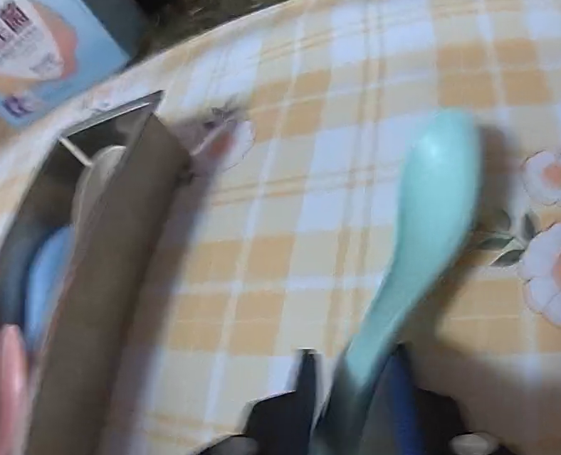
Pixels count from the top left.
Which is at less depth: point column 159, row 427 or point column 461, row 348? -> point column 461, row 348
In this picture, how far from the camera is point column 168, row 60? Give it in inches. Number only. -> 13.0
Point column 8, row 282 or point column 507, row 125, which one's closer? -> point column 507, row 125
